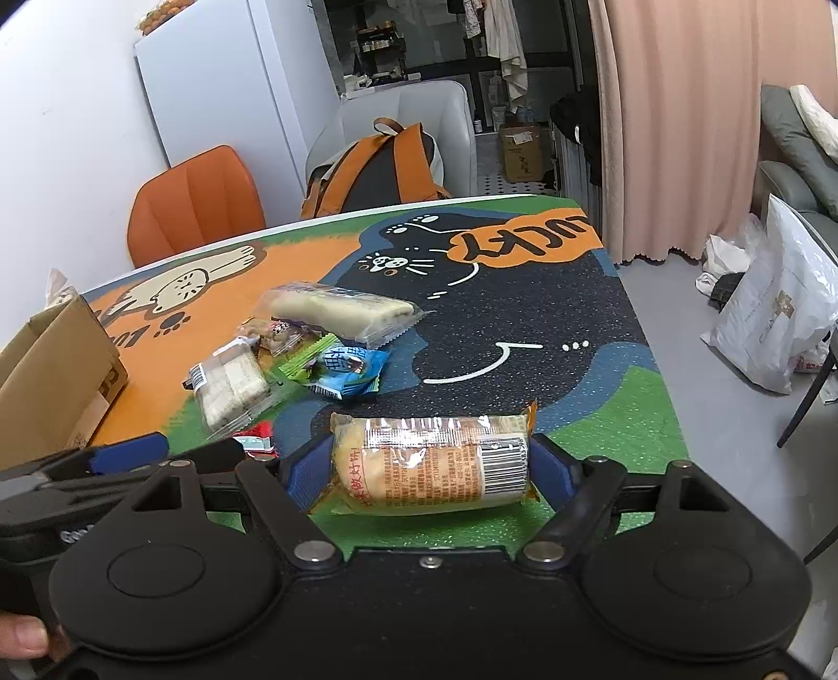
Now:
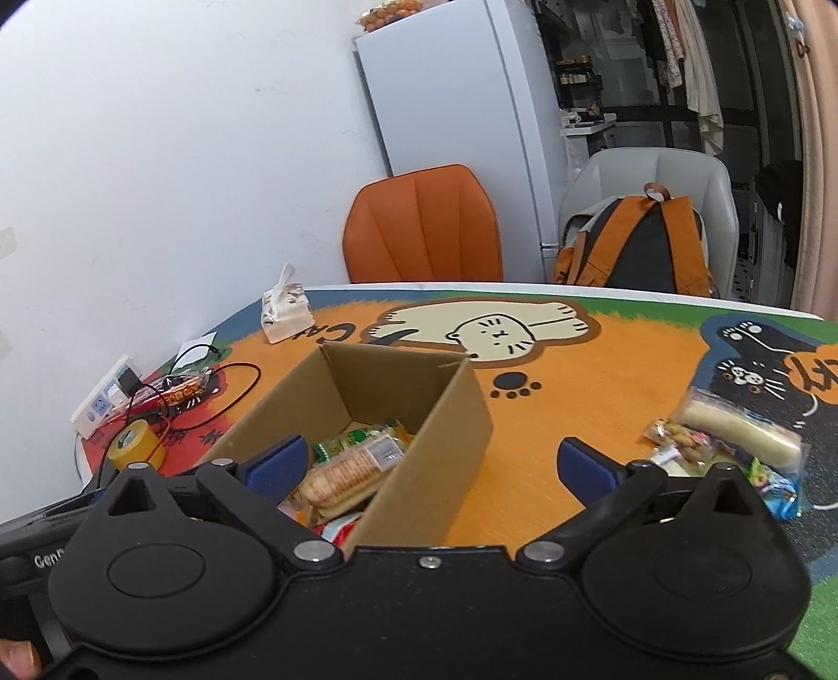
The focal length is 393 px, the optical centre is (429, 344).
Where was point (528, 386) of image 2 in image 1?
[181, 321]
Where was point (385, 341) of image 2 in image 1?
[112, 316]
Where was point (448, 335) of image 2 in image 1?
[152, 297]
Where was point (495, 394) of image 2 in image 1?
[157, 334]
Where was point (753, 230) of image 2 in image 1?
[554, 157]
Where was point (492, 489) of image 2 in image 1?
[123, 408]
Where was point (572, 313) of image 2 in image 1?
[251, 250]
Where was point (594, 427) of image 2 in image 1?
[210, 341]
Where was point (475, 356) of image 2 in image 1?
[160, 308]
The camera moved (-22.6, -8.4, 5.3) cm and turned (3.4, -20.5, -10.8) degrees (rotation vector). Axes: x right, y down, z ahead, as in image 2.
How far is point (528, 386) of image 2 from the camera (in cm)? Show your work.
Match in image 1: (181, 321)
Lens distortion: too large to triangulate
Depth by eye ≈ 40.1 cm
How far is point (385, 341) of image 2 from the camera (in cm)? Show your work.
Match in image 1: (112, 316)
Lens distortion: too large to triangulate
Depth by eye ≈ 55.7 cm
